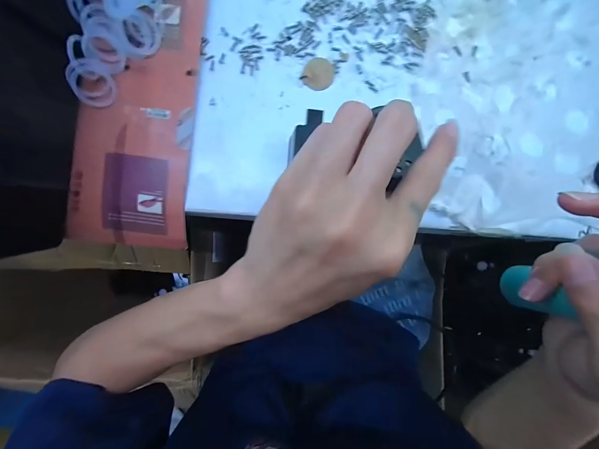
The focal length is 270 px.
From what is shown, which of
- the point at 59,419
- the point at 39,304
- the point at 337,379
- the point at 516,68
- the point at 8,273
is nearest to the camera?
the point at 59,419

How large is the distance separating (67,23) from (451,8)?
336 mm

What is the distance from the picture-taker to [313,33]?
0.819 ft

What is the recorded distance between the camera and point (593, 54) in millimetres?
233

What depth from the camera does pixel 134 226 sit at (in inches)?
10.94

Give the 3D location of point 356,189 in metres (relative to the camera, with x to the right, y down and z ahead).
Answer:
(0.022, -0.014, 0.105)

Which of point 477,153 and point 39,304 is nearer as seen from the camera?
point 477,153

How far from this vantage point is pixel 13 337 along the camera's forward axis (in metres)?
0.600

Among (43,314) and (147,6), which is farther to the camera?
(43,314)

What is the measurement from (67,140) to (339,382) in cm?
42.1

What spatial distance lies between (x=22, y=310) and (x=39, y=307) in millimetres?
37

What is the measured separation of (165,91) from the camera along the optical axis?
0.845 feet

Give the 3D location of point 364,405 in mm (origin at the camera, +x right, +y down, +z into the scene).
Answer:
(87, 242, 361)

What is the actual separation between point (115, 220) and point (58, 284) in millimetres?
592

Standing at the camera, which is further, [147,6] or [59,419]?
[147,6]

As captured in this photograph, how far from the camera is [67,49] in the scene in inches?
9.05

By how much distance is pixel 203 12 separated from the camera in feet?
0.825

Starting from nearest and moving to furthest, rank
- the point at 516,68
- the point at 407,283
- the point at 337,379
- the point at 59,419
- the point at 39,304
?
the point at 59,419 → the point at 516,68 → the point at 337,379 → the point at 407,283 → the point at 39,304

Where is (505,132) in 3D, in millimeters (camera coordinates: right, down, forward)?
(180, -81, 236)

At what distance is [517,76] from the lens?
0.237m

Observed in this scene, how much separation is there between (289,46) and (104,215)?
0.246 m

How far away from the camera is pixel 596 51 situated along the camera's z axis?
23.2 centimetres

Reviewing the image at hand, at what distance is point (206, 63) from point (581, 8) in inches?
13.07
